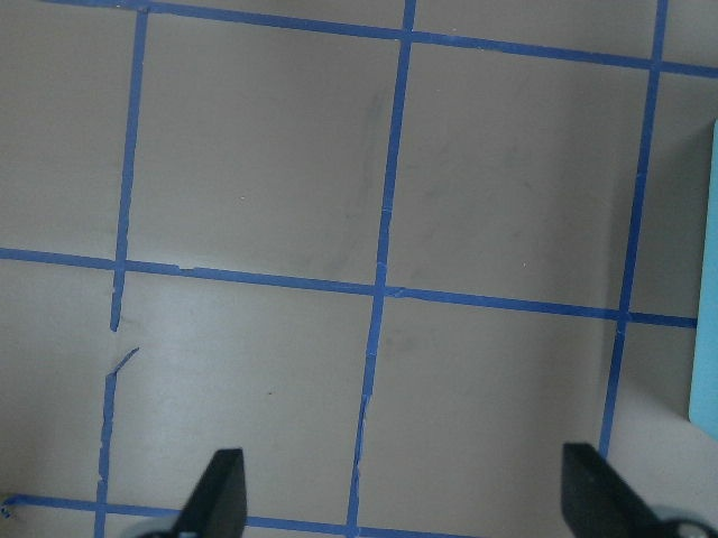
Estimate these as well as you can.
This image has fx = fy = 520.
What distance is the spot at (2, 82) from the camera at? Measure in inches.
Estimated at 18.9 in.
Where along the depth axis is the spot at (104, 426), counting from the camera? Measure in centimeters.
50.4 cm or so.
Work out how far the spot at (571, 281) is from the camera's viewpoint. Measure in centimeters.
I'd say 50.4 cm.
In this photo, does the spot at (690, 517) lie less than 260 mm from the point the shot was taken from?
Nope.
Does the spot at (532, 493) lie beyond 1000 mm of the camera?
Nope.
